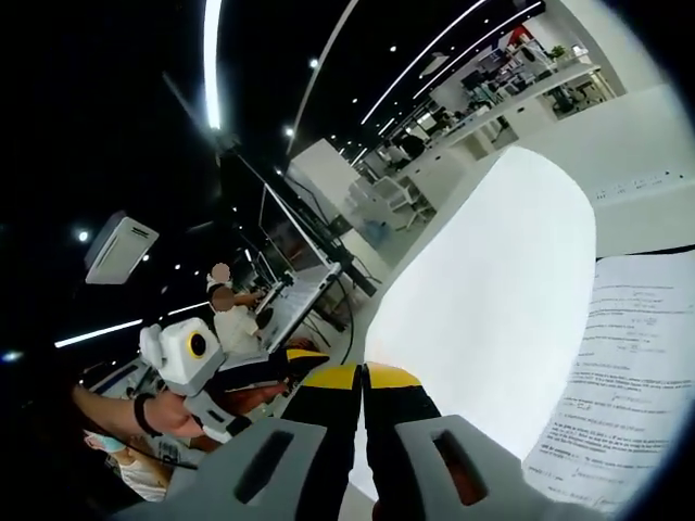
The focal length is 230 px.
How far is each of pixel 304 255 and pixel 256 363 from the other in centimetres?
41.4

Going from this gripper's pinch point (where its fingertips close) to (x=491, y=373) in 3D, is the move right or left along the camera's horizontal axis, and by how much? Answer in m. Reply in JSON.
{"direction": "right", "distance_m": 0.137}

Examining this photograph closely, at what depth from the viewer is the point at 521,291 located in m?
0.237

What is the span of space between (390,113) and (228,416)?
18.102 ft

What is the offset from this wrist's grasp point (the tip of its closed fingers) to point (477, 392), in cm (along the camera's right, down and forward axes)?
(12.0, 6.9, 6.0)

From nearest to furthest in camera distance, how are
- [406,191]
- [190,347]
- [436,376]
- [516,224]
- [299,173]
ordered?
[190,347]
[436,376]
[516,224]
[406,191]
[299,173]

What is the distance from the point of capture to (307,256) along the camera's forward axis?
0.601 m

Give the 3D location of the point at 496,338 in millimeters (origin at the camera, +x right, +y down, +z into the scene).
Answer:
(164, 85, 221)

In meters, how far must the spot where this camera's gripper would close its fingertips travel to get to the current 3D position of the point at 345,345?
0.394

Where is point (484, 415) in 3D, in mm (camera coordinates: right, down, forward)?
(121, 141, 156)

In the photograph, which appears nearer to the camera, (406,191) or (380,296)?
(380,296)

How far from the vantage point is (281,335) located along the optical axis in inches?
18.17

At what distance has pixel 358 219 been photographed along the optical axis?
426.4 cm

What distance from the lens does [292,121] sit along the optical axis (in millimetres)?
3324

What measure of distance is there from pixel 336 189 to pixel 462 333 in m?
4.334

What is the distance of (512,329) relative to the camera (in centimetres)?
21.0

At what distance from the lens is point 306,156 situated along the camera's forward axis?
14.169 ft

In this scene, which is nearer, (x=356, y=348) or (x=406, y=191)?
(x=356, y=348)

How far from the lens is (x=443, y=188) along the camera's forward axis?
7.995 feet

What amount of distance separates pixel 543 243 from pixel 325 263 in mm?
434

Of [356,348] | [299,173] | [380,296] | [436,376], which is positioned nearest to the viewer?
[436,376]

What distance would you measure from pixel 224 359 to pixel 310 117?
4.784 m

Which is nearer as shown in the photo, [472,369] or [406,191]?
[472,369]

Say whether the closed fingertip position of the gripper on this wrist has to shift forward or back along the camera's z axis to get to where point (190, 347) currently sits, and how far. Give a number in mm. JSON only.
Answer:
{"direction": "forward", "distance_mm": 40}

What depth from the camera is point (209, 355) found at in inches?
7.31

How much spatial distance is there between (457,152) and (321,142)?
3.283 m

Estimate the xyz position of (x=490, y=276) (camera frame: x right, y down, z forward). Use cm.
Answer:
(20.9, 1.7, 31.3)
